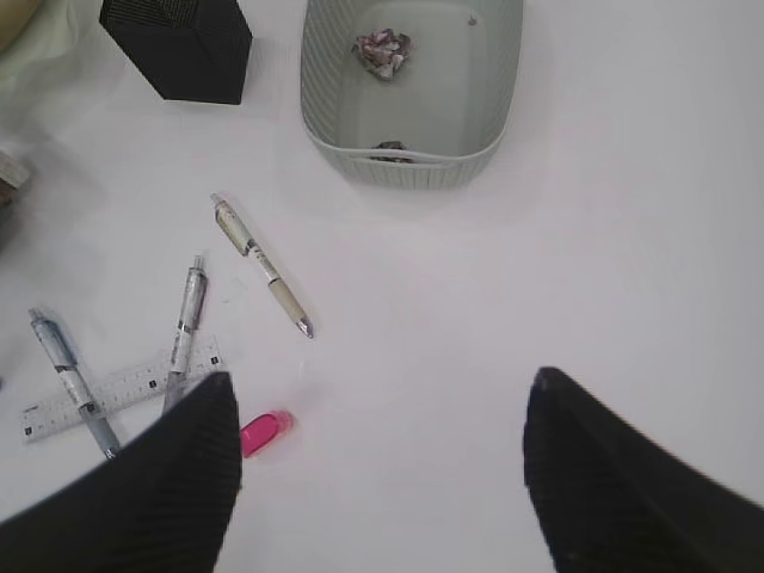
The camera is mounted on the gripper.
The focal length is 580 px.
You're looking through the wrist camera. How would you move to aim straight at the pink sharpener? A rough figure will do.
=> Jog 72 mm left and 202 mm down.
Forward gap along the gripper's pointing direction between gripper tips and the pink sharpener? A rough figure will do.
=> About 233 mm along the axis.
